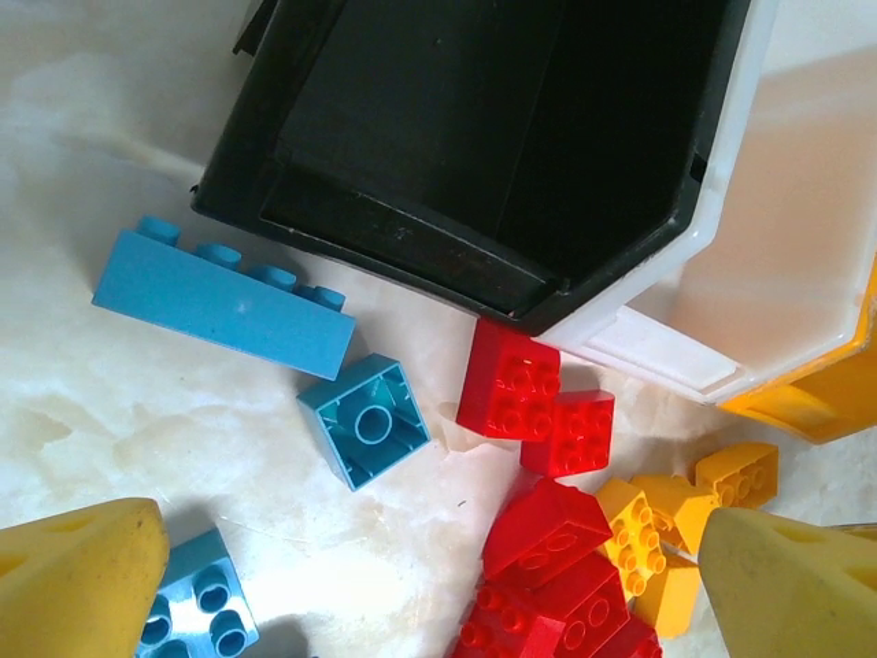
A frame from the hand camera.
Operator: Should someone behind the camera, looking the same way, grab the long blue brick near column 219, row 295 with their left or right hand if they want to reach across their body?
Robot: right
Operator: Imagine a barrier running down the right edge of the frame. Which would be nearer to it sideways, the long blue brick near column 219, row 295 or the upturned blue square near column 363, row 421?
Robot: the upturned blue square
